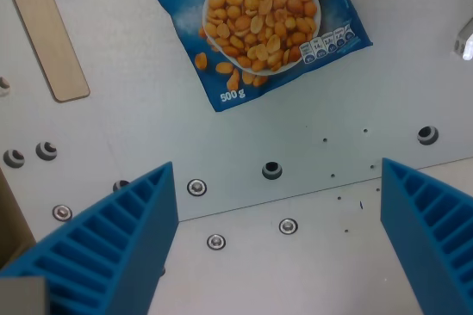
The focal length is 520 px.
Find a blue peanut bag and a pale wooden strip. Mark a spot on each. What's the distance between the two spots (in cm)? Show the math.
Blue peanut bag: pixel (245, 9), depth ≈ 32.3 cm
Pale wooden strip: pixel (42, 19), depth ≈ 33.4 cm
Gap in the image plane ≈ 12.9 cm
Depth gap = 33.4 - 32.3 = 1.1 cm
Distance = √(gap in the image plane² + depth gap²) = √(12.9² + 1.1²) = 12.9 cm
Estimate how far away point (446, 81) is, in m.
0.358
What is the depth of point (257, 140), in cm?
37.4
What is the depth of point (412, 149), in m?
0.380
